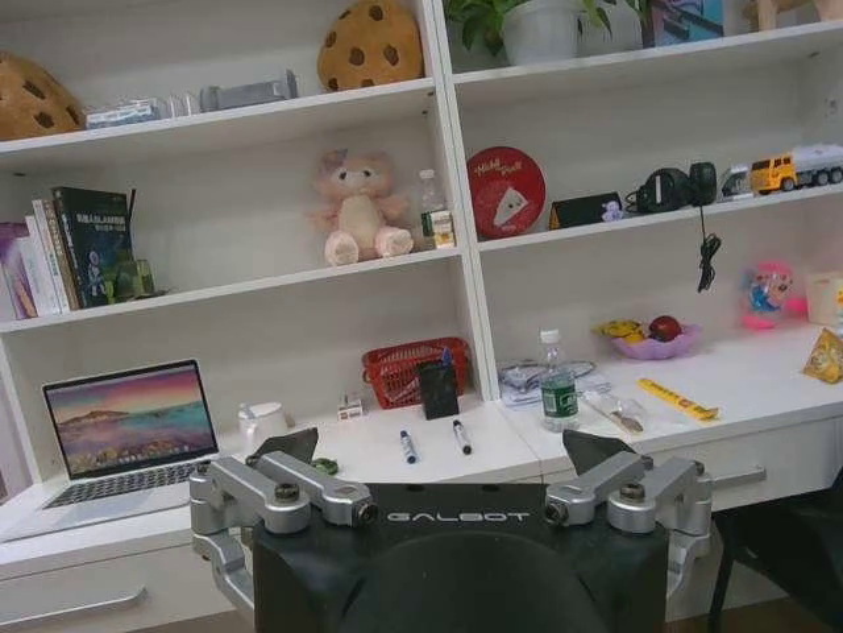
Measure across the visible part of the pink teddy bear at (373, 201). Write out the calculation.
Real size: about 20.1 cm
Endpoints: (319, 211), (405, 196)
Size in the image = sqrt((405 - 319)^2 + (211 - 196)^2) = 87 px
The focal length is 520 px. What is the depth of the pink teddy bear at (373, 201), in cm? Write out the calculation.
Depth = focal length * real size / size in the image = 520 * 20.1 / 87 = 120.1 cm
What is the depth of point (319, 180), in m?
1.22
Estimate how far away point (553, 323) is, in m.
1.37
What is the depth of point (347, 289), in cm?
132.1
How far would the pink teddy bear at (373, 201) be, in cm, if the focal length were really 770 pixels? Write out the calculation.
Depth = focal length * real size / size in the image = 770 * 20.1 / 87 = 177.9 cm
